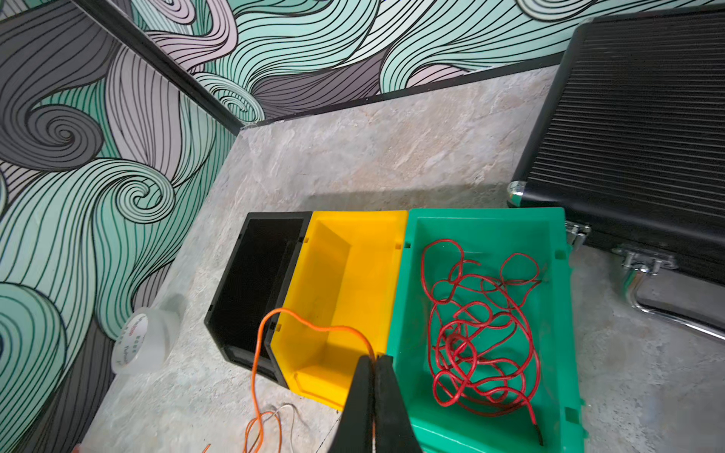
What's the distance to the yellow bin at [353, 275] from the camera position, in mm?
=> 331 mm.
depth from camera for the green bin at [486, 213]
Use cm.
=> 20.8 cm.
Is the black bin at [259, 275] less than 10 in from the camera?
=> No.
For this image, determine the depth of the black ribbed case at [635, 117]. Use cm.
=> 20.1 cm.
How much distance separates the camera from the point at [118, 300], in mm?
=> 525 mm.
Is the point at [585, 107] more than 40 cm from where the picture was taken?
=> No.
